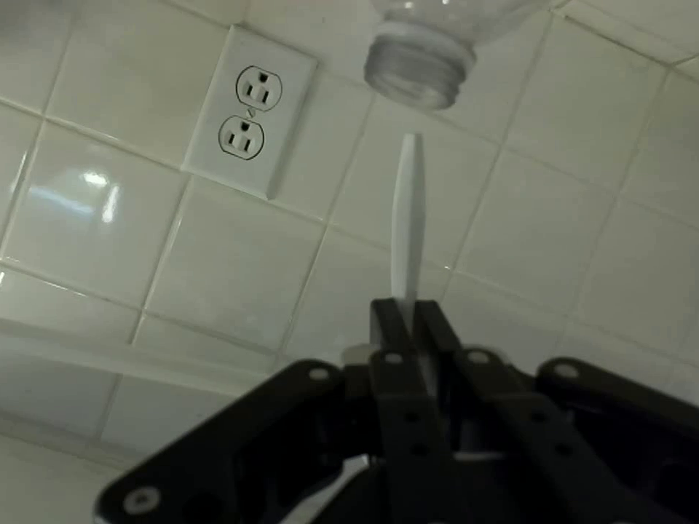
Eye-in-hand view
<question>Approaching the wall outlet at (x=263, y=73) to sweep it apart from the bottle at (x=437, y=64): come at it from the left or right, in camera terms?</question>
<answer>right</answer>
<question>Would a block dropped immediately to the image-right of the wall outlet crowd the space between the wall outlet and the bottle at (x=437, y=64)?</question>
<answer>yes</answer>
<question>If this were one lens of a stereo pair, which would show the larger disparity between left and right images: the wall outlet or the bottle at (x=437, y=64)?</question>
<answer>the bottle</answer>
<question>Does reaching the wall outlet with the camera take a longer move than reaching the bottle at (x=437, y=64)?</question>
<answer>yes</answer>
